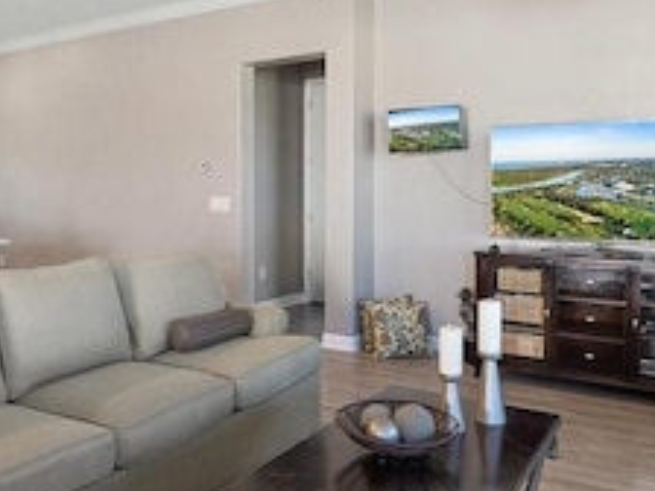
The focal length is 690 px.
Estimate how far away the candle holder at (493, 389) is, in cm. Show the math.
Edges: (493, 355), (493, 426)
True size ≈ 22.2 cm
Size in pixels = 426 - 355 = 71 px
Distance from the camera = focal length * true size / size in pixels = 690 * 22.2 / 71 = 215.7 cm
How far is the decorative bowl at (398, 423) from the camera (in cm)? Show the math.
Edges: (335, 423), (460, 423)
True size ≈ 34.7 cm
Size in pixels = 460 - 335 = 125 px
Distance from the camera = focal length * true size / size in pixels = 690 * 34.7 / 125 = 191.5 cm
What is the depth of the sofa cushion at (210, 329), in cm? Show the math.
Edges: (166, 341), (254, 319)
True size ≈ 40.2 cm
Size in pixels = sqrt((254 - 166)^2 + (341 - 319)^2) = 91 px
Distance from the camera = focal length * true size / size in pixels = 690 * 40.2 / 91 = 304.8 cm
